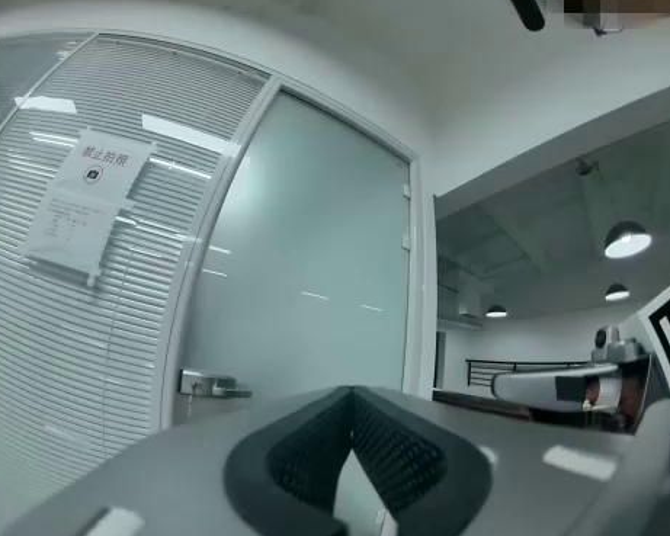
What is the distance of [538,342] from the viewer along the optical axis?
3530 mm

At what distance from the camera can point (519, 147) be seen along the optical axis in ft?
2.578

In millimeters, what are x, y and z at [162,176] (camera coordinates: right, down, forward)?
(-529, -284, 560)

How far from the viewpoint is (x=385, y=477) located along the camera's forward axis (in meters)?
0.062

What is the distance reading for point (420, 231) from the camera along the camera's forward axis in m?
1.044

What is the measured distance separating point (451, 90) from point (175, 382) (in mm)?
2441

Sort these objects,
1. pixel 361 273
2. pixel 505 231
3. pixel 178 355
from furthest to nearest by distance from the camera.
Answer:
pixel 505 231
pixel 361 273
pixel 178 355

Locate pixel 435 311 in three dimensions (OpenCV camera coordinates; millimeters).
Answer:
(469, 202, 947)

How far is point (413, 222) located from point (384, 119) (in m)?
0.667

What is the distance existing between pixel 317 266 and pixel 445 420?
0.728m

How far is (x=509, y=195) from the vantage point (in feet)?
8.690

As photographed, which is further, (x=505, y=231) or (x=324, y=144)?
(x=505, y=231)

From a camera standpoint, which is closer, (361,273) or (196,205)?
(196,205)

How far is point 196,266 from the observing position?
563 mm

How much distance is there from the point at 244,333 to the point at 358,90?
140.8 cm

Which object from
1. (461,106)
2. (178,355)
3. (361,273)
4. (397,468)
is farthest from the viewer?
(461,106)

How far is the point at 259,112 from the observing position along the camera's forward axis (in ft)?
2.546

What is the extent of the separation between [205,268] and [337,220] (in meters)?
0.507

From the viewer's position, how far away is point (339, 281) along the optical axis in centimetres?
80.2

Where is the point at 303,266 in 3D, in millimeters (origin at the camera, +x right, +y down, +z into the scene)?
(-110, -5, 750)

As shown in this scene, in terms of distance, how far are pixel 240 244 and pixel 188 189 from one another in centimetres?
23.6

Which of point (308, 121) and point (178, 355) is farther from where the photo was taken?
point (308, 121)

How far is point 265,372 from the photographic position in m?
0.606
